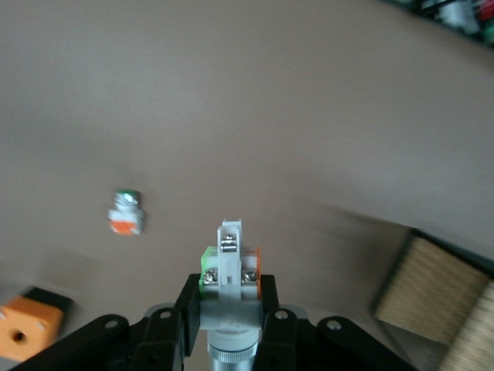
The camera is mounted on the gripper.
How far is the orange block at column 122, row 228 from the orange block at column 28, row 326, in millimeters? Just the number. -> 197
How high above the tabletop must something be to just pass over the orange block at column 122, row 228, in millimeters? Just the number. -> 29
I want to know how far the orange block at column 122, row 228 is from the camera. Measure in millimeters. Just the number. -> 442
